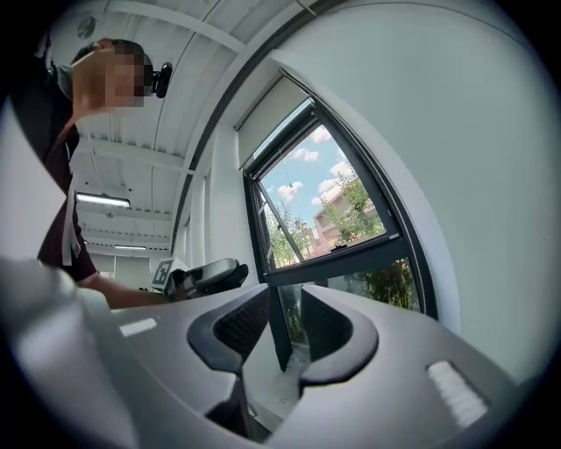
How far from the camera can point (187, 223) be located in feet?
8.428

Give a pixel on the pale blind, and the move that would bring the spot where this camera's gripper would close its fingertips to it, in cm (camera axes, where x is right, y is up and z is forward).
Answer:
(273, 114), offset (-7.4, 82.7, 68.8)

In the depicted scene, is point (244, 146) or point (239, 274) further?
point (244, 146)

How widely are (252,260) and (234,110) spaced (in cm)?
137.9

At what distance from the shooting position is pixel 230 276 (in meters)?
0.217

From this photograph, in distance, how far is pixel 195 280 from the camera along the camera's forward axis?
19.3cm

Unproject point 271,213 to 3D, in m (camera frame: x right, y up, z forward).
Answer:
(-0.095, 0.066, 0.964)

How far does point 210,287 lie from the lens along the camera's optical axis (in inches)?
8.12

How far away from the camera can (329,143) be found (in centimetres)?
68.7

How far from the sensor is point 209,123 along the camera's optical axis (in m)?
1.187

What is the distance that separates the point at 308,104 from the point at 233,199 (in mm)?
732

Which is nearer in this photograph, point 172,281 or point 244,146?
point 172,281

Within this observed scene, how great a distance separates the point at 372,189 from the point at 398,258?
25.0cm

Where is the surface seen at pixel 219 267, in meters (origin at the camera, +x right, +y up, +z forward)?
(-0.109, -0.076, 0.204)

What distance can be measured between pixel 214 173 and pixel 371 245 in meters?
0.961

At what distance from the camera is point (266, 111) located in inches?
34.09

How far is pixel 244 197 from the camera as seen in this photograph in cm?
91.8

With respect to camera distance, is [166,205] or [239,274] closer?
[239,274]
